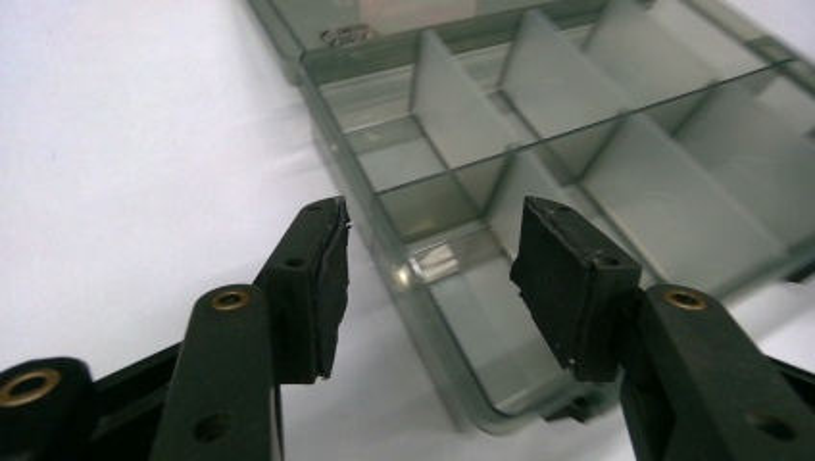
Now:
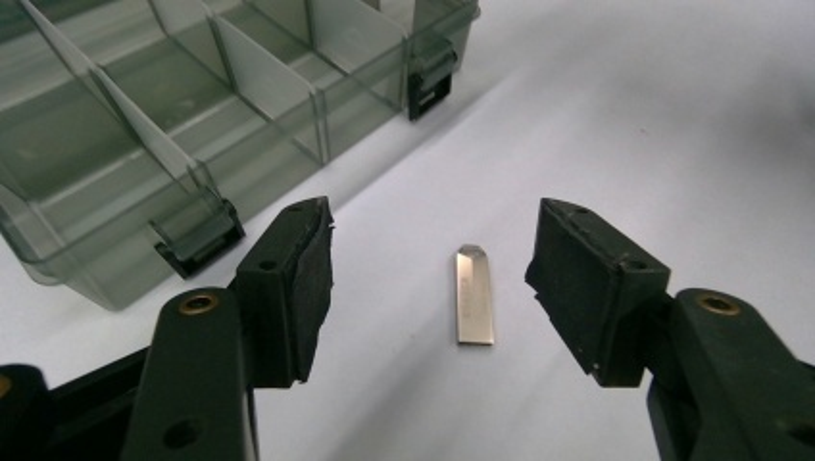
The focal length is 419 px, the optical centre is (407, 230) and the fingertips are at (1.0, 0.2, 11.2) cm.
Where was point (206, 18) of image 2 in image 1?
[619, 114]
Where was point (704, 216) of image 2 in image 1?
out of view
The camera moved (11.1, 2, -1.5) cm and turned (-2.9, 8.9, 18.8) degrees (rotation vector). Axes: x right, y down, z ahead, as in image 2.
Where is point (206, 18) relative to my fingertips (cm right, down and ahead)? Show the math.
Same point in image 1: (619, 114)
Lens distortion: small
Without the rotation = (619, 114) rotated by (2.9, -8.9, -18.8) degrees = (498, 48)
Parallax in x = 498 − 206 = 292 px
Pixels from centre = 498 − 407 = 91 px
Depth = (focal length × move right − pixels from centre × move ahead) / parallax = (419 × 11.1 − 91 × (-1.5)) / 292 = (4650.9 − (-136.5)) / 292 = 4787.4 / 292 = 16.4 cm
Right of the camera ≈ -8.0 cm
Down from the camera ≈ -8.4 cm
From the fingertips = (right, down, depth) − fingertips = (-8.0, -8.4, 16.4) − (1.0, 0.2, 11.2) = (-9.0, -8.6, 5.2) cm
Is that point where the fingertips would close? no
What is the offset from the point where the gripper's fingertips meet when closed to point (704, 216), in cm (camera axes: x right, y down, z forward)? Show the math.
Same point in image 1: out of view, so can't triangulate
Depth by eye ≈ 18.6 cm
Right of the camera = (x − centre x) × depth / focal length = (704 − 407) × 18.6 / 419 = 13.2 cm
Down from the camera = (y − centre y) × depth / focal length = (216 − 230) × 18.6 / 419 = -0.6 cm
From the fingertips = (right, down, depth) − fingertips = (13.2, -0.6, 18.6) − (1.0, 0.2, 11.2) = (12.2, -0.8, 7.4) cm
Is that point where the fingertips would close? no
